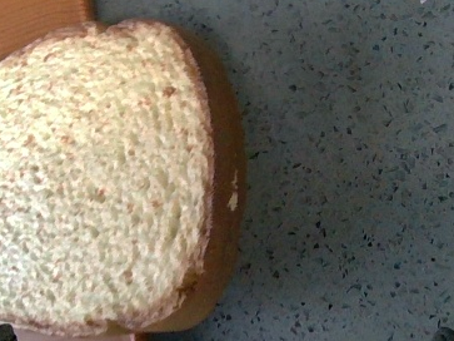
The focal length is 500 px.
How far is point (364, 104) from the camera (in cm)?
17.1
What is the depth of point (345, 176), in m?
0.171
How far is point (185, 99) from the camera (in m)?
0.150
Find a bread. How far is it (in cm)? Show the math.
Pixel: (89, 194)
Opposite edges: (78, 335), (99, 26)
Size in pixels = sqrt((99 - 78)**2 + (335 - 26)**2) = 310 px
Actual size ~ 10.6 cm
Depth = focal length * actual size / size in pixels = 500 * 10.6 / 310 = 17.1 cm
